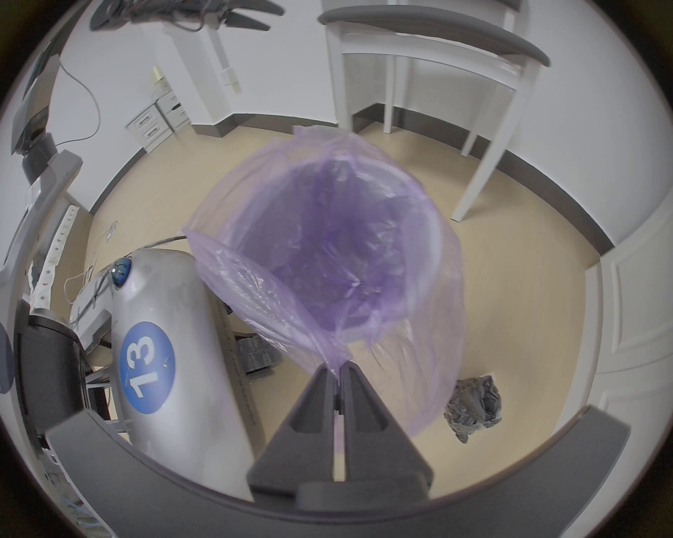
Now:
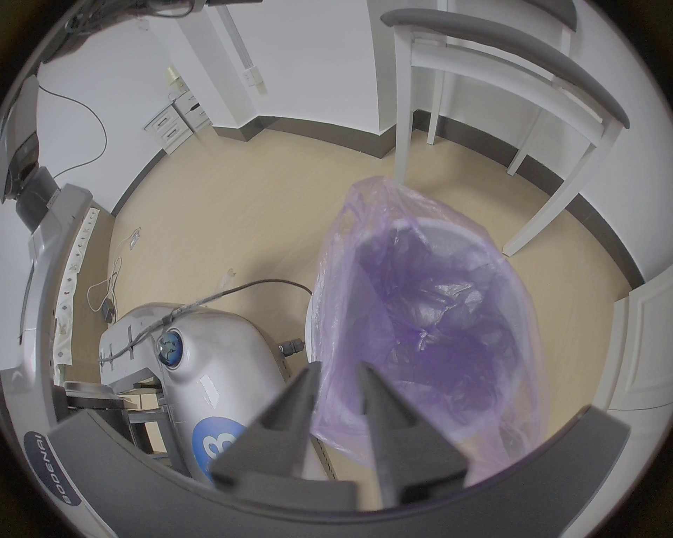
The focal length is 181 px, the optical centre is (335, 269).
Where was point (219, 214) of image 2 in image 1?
[190, 201]
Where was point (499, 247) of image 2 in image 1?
[446, 212]
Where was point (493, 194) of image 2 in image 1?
[444, 172]
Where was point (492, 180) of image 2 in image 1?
[445, 160]
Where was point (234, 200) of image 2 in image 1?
[204, 188]
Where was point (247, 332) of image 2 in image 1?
[186, 260]
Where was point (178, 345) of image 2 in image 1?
[127, 268]
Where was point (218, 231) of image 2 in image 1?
[188, 216]
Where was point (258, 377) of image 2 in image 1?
[184, 290]
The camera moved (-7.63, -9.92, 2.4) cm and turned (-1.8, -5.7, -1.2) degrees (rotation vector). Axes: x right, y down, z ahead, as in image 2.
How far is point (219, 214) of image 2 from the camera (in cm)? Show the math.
Match in image 1: (190, 201)
Lens distortion: too large to triangulate
Estimated depth ≈ 64.0 cm
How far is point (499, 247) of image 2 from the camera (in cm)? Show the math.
Match in image 1: (446, 212)
Lens distortion: too large to triangulate
Estimated depth ≈ 38.3 cm
